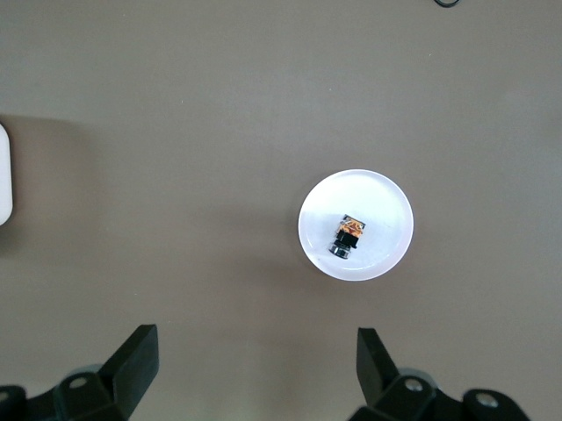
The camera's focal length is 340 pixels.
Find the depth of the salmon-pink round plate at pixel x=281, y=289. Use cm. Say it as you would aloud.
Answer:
not in this picture
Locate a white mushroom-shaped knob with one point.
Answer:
not in frame
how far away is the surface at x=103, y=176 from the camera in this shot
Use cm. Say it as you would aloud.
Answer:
fifty-eight centimetres
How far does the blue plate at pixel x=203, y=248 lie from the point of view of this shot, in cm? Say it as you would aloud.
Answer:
can't see any blue plate
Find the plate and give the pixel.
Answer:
x=386, y=206
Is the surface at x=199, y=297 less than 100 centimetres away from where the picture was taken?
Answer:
yep
